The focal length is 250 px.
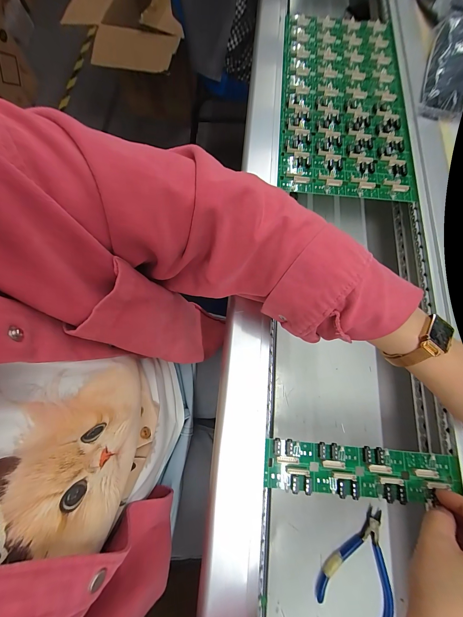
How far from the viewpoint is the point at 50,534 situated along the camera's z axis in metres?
0.170

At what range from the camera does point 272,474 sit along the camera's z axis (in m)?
0.240

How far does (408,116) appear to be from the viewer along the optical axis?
1.223ft

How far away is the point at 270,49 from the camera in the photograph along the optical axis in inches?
27.92

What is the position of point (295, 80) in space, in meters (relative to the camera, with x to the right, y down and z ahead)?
(0.102, -0.362, 0.404)

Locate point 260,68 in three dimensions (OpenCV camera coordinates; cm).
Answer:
(9.0, -74.8, 79.2)

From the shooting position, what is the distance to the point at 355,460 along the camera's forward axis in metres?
0.244

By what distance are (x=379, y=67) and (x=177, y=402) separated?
0.613 m

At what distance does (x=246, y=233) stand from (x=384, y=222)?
40.4 cm

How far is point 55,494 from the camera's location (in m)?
0.175

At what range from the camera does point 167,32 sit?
1054 millimetres

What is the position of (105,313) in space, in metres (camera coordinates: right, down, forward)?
(-0.085, 0.004, 0.171)

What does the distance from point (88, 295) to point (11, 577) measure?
0.162 m

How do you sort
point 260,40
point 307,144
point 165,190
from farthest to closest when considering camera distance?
point 260,40 → point 307,144 → point 165,190

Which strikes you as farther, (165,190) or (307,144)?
(307,144)

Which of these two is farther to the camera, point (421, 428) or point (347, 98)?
point (347, 98)

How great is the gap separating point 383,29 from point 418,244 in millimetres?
423

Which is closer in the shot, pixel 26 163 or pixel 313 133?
pixel 26 163

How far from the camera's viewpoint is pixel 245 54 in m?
0.750

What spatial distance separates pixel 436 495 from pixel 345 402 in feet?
0.452

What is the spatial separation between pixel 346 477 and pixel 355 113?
473 millimetres

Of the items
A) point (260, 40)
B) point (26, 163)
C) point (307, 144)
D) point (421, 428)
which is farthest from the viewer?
point (260, 40)

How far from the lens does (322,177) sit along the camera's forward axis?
342 millimetres
